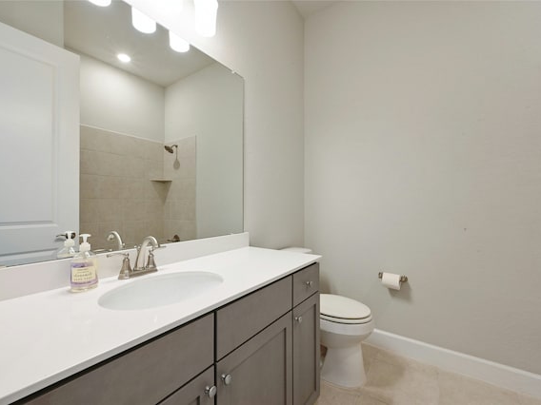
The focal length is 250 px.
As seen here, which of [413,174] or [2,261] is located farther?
[413,174]

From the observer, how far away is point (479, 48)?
1523 millimetres

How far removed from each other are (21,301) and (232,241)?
0.92 m

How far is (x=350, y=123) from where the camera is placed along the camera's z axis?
201 centimetres

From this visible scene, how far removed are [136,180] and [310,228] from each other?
5.00ft

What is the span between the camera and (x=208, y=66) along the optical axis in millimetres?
1371

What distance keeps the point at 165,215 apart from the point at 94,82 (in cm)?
59

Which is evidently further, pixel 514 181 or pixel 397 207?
pixel 397 207

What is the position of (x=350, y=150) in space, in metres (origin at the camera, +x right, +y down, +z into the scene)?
(0.65, -0.42, 2.00)

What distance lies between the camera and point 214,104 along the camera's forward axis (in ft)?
4.70

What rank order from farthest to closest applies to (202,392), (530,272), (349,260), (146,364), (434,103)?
(349,260) → (434,103) → (530,272) → (202,392) → (146,364)

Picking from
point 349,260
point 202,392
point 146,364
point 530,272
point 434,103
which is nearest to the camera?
point 146,364

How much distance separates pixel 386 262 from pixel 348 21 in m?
1.96

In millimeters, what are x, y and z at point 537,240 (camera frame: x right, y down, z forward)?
(1497, 211, 1377)

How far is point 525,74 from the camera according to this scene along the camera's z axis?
140 centimetres

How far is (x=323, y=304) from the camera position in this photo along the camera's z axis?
1596mm

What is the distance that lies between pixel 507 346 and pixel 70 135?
243 cm

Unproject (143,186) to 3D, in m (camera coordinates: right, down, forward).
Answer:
(-0.57, -0.07, 1.10)

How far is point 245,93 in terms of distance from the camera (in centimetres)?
162

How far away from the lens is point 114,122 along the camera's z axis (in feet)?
3.32

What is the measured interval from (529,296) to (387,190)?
0.97 meters

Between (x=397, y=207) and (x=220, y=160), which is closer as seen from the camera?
(x=220, y=160)

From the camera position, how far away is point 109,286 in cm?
83
